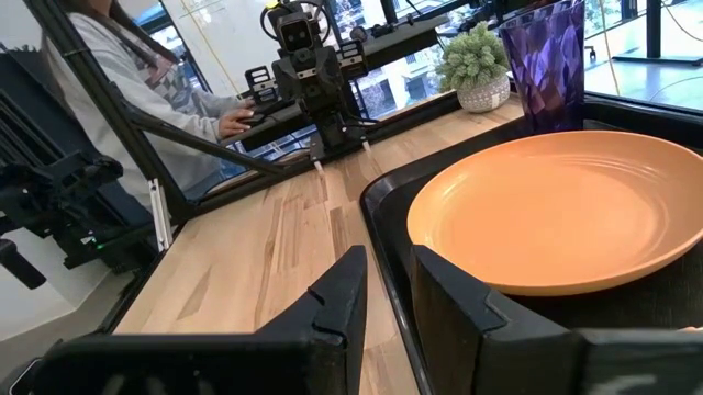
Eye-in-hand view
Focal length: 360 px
Input: Using depth, how far is point [649, 325] from point [34, 140]?
Output: Point [34, 140] lies at a distance from point [649, 325] of about 118.0 inches.
Input: Can you tell if point [649, 223] is more than 30 inches away from the camera?
Output: no
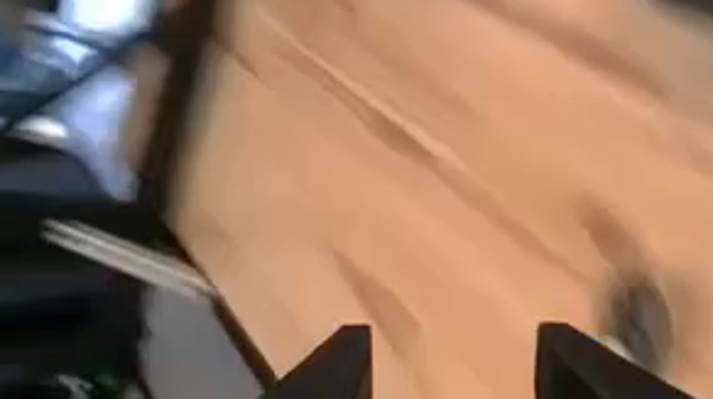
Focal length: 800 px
Input: Using depth, how far is point [135, 8] from point [207, 368]?
Output: Point [207, 368] lies at a distance from point [135, 8] of about 14.8 inches.
Input: Can you tell if point [670, 304] is more than 8 inches away from the camera?
Output: yes
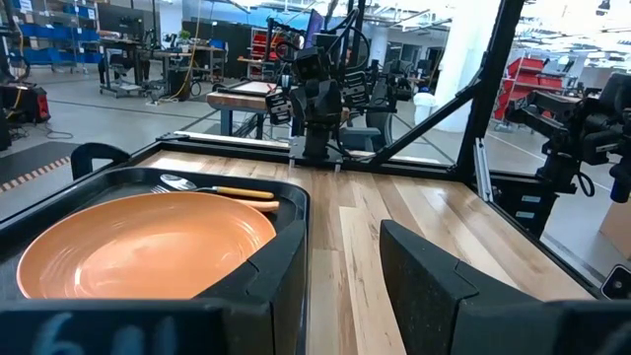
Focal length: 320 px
Input: Using depth, how far is point [319, 237] from point [218, 43]?
Output: Point [218, 43] lies at a distance from point [319, 237] of about 197.8 inches.
Input: Can you tell if point [129, 125] is more than 300 inches away from the camera?
Output: no
